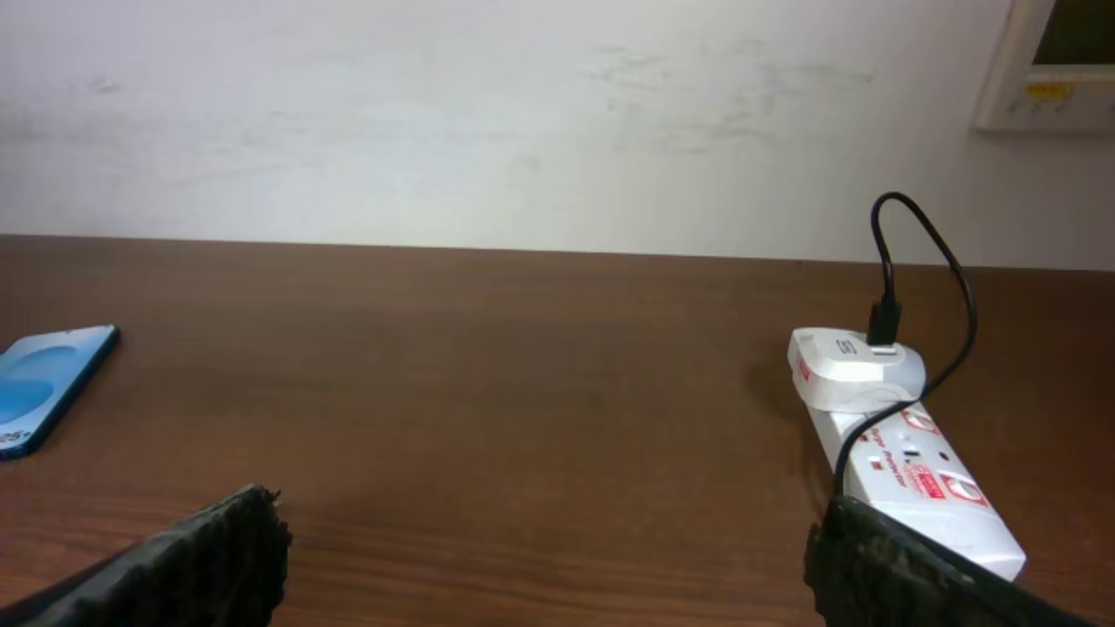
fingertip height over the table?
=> The drop is 17.3cm.
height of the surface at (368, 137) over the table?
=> Its height is 12.1cm.
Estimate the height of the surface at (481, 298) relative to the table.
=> Its height is 0.0cm.
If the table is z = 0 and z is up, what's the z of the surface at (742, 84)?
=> It's 17.4cm up.
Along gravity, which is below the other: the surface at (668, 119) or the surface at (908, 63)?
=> It's the surface at (668, 119).
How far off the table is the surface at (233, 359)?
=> Its height is 0.0cm.
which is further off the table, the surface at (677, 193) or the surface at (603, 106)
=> The surface at (603, 106) is higher.
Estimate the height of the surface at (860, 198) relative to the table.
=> Its height is 7.0cm.
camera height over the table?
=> It's 25.0cm up.
